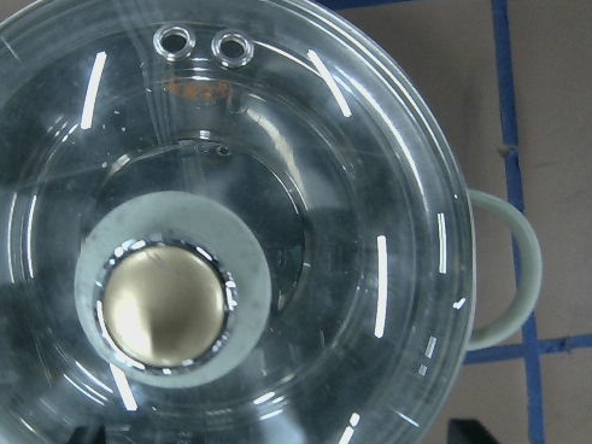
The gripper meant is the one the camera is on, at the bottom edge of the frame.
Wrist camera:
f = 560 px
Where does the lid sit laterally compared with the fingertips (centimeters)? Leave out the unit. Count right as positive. -3.0
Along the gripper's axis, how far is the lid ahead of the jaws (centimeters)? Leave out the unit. 3.8
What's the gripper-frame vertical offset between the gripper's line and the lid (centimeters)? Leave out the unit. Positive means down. -6.0
